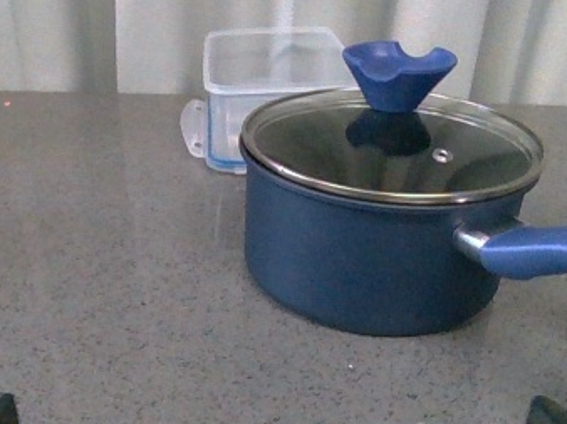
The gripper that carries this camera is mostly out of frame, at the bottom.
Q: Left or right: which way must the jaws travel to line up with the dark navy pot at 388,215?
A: Right, judging by the image.
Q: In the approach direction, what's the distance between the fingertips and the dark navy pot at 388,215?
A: 222 mm.
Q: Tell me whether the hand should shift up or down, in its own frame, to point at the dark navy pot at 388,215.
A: The gripper should go down.
